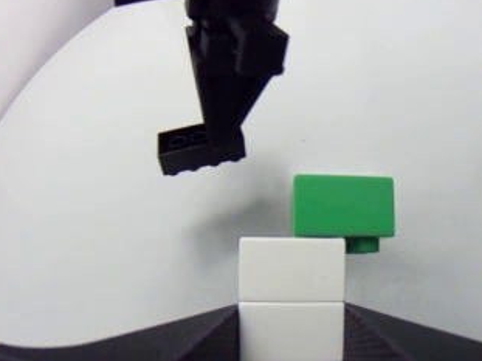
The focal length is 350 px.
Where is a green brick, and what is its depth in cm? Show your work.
Pixel: (343, 211)
Opposite edges: (292, 212), (394, 215)
Size in the image = √((394 - 292)² + (215 - 212)²) = 102 px
Actual size ≈ 3.2 cm
Distance from the camera = focal length · actual size / size in the image = 350 · 3.2 / 102 = 11.0 cm
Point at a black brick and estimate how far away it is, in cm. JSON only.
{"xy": [202, 149], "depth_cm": 23.5}
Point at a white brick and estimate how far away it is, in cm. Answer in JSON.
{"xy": [292, 293], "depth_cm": 10.5}
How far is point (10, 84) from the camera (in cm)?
55.7
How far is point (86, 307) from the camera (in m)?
0.279
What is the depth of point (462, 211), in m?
0.254
